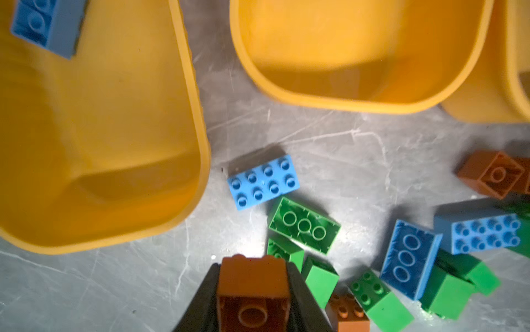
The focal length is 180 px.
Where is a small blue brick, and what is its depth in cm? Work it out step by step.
Location: (415, 243)
Edges: (399, 290), (420, 227)
Apparent size = √((420 - 399)² + (290 - 227)²) = 66 px
True size ≈ 6.2 cm
Depth = focal length × true size / apparent size = 180 × 6.2 / 66 = 16.9 cm
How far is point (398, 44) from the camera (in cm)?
17.0
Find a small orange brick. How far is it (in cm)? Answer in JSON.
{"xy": [348, 319], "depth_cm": 18.0}
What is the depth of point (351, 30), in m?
0.173
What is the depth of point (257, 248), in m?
0.202
